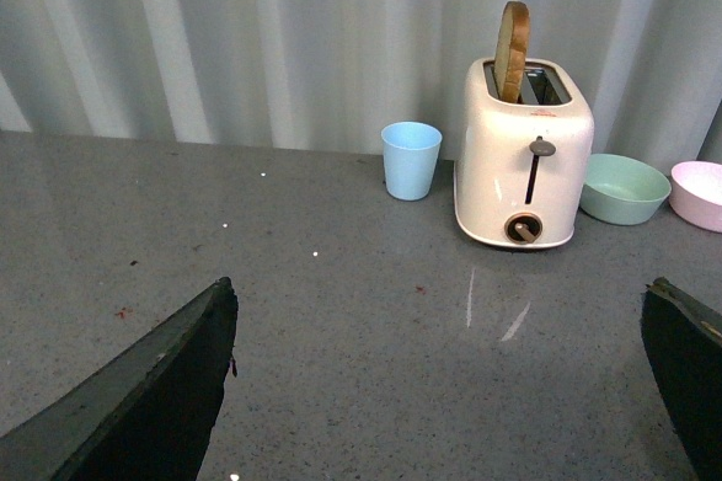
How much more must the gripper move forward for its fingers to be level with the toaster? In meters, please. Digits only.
0.368
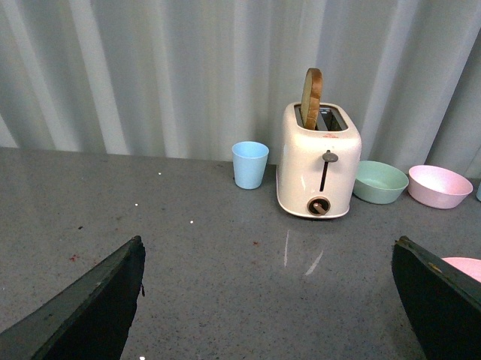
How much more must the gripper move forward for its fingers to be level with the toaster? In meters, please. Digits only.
0.367
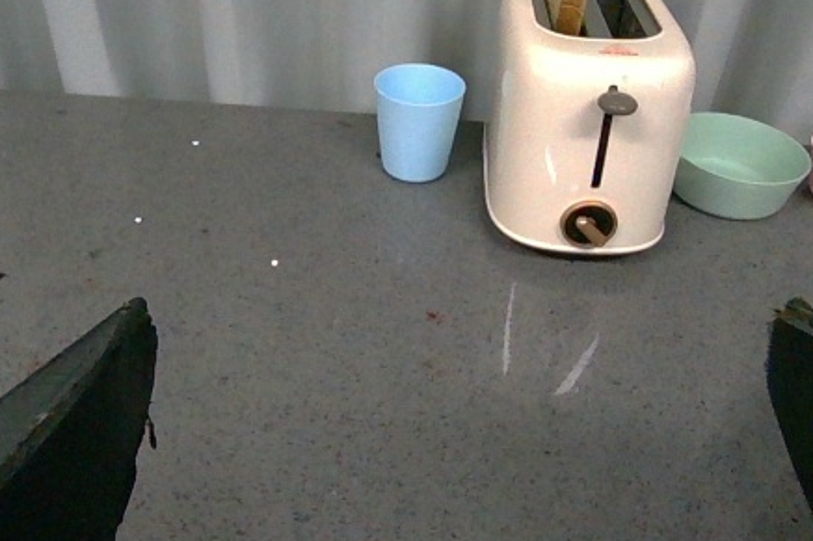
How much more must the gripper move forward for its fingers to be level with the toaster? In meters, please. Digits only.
0.369
